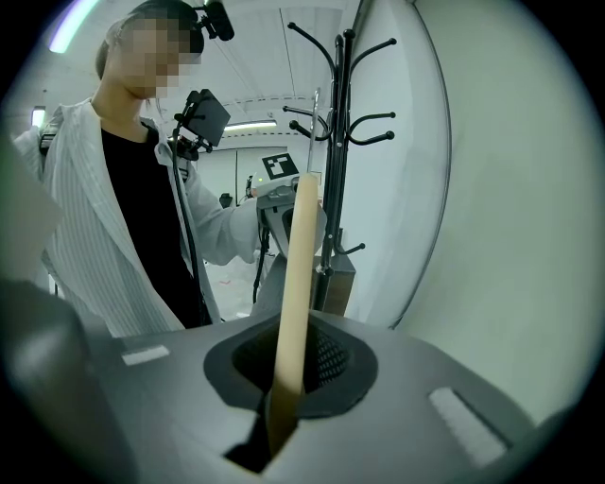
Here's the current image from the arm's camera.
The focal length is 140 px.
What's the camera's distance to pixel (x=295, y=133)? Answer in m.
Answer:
Maybe 3.673 meters.
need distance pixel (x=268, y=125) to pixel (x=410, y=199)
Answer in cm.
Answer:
It's about 302.4 centimeters.
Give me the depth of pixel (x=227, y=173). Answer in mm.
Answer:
I'd say 4363 millimeters.
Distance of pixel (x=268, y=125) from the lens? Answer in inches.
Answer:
93.2 inches, roughly.
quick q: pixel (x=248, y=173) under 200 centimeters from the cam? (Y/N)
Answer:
N
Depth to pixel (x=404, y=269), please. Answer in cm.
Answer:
56.5 centimeters or so.
